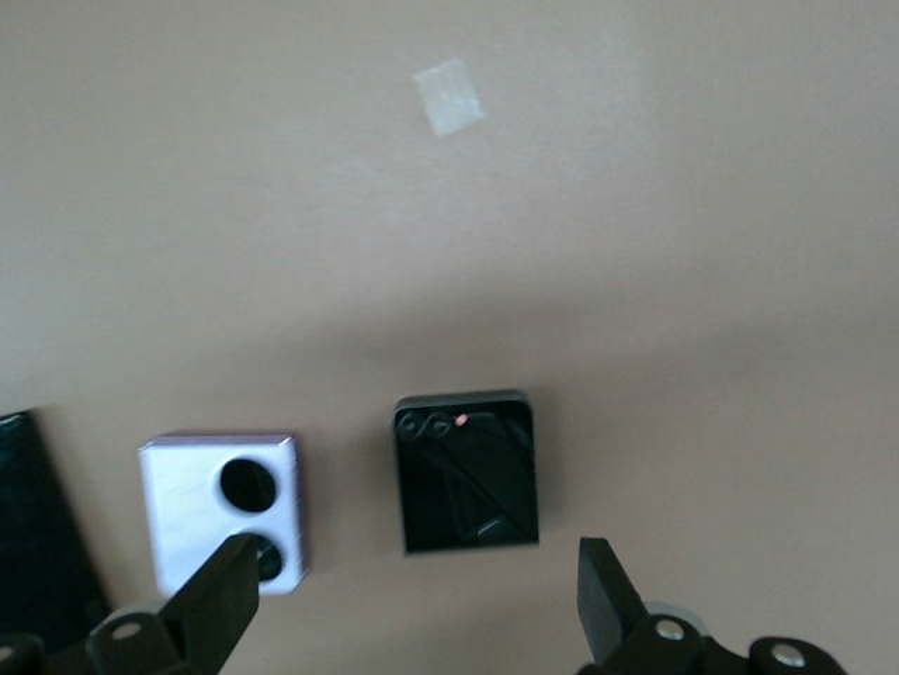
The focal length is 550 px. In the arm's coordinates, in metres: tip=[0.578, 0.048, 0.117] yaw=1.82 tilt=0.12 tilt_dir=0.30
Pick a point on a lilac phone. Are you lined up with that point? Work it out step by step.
Lilac phone: at (224, 508)
Going straight down, the gripper lands at: (431, 427)
Offset right in the picture ≈ -0.108 m
Offset up in the picture ≈ -0.044 m
Picture right, in the arm's axes = (cos(yaw), sin(yaw)) = (cos(1.82), sin(1.82)) = (-0.247, 0.969)
Picture up, in the arm's axes = (-sin(yaw), cos(yaw)) = (-0.969, -0.247)
Move = offset right * picture right + offset up * picture up = -0.108 * (-0.247, 0.969) + (-0.044) * (-0.969, -0.247) = (0.069, -0.094) m
Target = tip + move = (0.578, 0.048) + (0.069, -0.094) = (0.647, -0.046) m
Distance to move = sqrt(0.069^2 + (-0.094)^2) = 0.117 m
Lined up (within 0.02 m)? 0.117 >= 0.02, so no
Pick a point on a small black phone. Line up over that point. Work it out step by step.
Small black phone: at (467, 471)
Going straight down, the gripper lands at: (431, 427)
Offset right in the picture ≈ 0.017 m
Offset up in the picture ≈ -0.024 m
Picture right, in the arm's axes = (cos(yaw), sin(yaw)) = (cos(1.82), sin(1.82)) = (-0.247, 0.969)
Picture up, in the arm's axes = (-sin(yaw), cos(yaw)) = (-0.969, -0.247)
Move = offset right * picture right + offset up * picture up = 0.017 * (-0.247, 0.969) + (-0.024) * (-0.969, -0.247) = (0.019, 0.022) m
Target = tip + move = (0.578, 0.048) + (0.019, 0.022) = (0.597, 0.070) m
Distance to move = sqrt(0.019^2 + 0.022^2) = 0.029 m
Lined up to begin with (within 0.02 m)? 0.029 >= 0.02, so no
